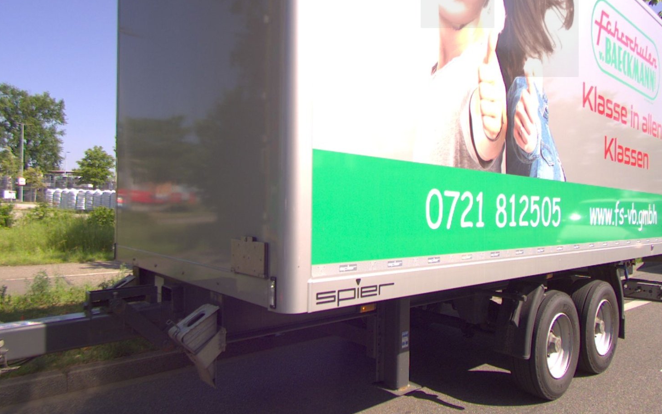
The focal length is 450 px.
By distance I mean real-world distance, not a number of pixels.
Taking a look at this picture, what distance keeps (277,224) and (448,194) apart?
3.55 ft

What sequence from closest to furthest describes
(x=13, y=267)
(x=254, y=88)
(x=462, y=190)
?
(x=254, y=88) → (x=462, y=190) → (x=13, y=267)

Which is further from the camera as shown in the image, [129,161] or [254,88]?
[129,161]

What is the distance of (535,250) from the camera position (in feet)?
10.3

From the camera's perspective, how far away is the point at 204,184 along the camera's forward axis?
2.56 meters

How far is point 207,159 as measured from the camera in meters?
2.58

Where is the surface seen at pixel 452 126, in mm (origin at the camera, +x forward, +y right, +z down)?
(2593, 690, -440)

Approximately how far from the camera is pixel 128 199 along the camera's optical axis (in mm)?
3691

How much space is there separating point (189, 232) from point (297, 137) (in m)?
1.16

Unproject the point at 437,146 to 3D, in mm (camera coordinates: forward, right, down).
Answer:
(2547, 596, -323)

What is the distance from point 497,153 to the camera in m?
2.89

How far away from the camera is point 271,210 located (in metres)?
2.05

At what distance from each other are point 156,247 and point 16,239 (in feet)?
34.0

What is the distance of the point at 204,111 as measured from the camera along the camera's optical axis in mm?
2578

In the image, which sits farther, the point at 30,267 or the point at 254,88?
the point at 30,267

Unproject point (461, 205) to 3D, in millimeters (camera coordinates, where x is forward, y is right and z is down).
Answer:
(2618, 749, -6)

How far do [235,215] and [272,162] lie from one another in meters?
0.42

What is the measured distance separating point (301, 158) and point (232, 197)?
0.59 meters

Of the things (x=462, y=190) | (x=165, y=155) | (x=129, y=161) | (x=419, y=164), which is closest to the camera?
(x=419, y=164)

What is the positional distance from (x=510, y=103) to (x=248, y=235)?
75.4 inches

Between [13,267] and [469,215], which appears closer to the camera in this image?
[469,215]

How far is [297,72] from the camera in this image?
74.4 inches

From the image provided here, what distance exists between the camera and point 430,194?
8.05 feet
